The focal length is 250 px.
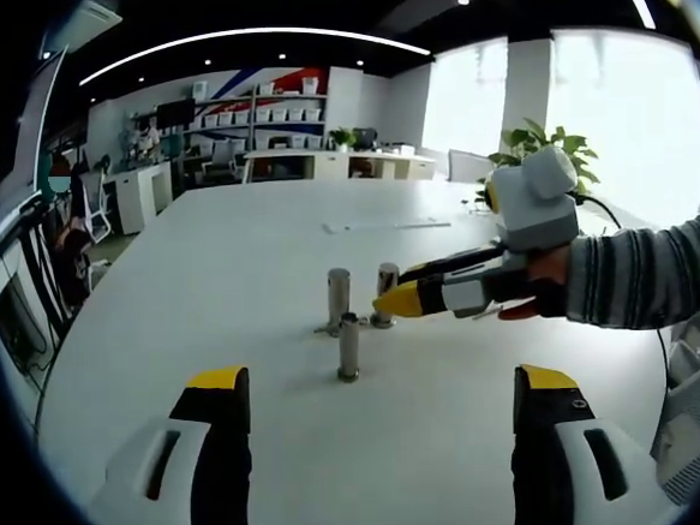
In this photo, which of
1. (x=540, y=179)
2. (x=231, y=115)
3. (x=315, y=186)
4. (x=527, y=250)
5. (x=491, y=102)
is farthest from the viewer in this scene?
(x=231, y=115)

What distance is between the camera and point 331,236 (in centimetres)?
46.8

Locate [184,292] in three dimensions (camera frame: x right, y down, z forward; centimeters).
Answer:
(-21.9, 4.0, 28.2)

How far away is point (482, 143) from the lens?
2.795 metres

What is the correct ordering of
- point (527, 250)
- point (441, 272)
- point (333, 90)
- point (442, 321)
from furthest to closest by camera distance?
point (333, 90) → point (442, 321) → point (441, 272) → point (527, 250)

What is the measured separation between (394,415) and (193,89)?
570.8cm

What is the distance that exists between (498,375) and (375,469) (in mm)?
142

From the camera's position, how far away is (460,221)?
60.2cm

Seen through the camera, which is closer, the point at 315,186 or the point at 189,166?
the point at 315,186

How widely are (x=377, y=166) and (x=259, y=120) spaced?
8.244 ft

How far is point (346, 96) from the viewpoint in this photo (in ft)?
14.905

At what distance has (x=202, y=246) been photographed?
0.405 m

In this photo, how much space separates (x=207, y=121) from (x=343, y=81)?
2.918 metres

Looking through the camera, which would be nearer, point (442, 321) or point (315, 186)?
point (442, 321)

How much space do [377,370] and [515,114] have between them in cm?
311.4

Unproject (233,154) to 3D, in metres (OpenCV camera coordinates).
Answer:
(-2.223, -1.987, 4.108)

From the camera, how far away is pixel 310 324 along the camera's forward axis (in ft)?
0.834

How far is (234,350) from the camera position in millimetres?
213

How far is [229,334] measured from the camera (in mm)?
231

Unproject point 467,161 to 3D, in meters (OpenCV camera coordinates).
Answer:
(0.809, -0.709, 1.542)

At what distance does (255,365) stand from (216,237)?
33.1 cm

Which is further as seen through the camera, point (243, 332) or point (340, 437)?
point (243, 332)

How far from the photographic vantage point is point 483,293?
0.171 m
